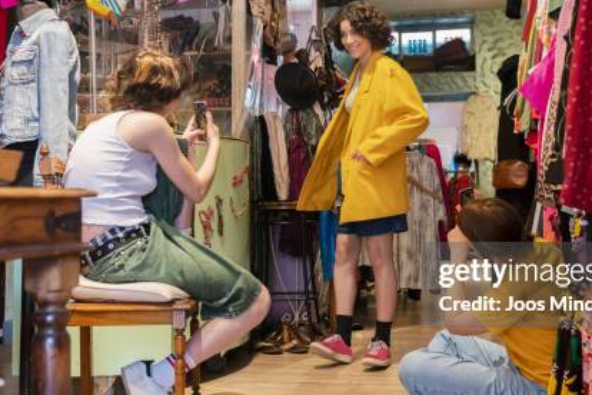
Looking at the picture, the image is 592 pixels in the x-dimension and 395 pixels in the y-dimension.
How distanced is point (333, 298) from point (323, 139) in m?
1.01

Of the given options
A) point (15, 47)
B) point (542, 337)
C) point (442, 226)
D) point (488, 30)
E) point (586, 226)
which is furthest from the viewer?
point (488, 30)

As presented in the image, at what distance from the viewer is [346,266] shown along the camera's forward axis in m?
3.61

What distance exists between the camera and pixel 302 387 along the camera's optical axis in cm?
316

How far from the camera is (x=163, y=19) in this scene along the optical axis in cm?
433

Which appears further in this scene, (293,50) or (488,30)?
(488,30)

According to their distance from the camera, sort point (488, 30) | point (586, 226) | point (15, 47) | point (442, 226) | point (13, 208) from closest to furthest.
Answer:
point (13, 208)
point (586, 226)
point (15, 47)
point (442, 226)
point (488, 30)

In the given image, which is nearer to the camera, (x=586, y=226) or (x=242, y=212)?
(x=586, y=226)

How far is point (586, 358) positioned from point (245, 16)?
2691mm

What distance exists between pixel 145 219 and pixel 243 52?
1822 mm

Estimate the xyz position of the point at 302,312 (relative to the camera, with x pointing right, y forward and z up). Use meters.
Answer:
(0.03, 4.25, -0.60)

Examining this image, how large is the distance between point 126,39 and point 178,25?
57cm

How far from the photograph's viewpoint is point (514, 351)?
7.84ft

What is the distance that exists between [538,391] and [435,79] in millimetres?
7309

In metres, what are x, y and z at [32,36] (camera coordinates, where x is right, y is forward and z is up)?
(-0.93, 2.89, 0.57)

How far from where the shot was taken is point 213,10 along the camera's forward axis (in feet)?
14.0

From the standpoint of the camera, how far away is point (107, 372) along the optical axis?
116 inches

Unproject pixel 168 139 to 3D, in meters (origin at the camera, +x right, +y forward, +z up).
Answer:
(-0.38, 2.40, 0.17)

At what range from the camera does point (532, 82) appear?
8.41 feet

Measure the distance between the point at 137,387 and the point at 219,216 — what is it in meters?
1.24

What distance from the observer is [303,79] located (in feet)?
13.9

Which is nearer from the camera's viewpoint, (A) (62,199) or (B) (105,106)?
(A) (62,199)

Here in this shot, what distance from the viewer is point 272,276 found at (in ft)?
14.2
